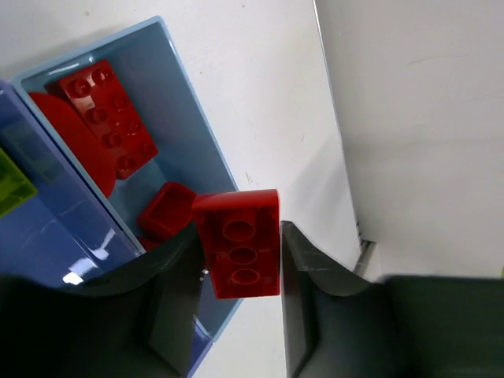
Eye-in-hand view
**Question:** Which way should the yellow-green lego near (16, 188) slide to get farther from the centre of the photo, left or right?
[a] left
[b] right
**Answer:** [a] left

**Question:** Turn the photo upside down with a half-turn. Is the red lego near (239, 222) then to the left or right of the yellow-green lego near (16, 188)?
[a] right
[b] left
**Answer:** [b] left

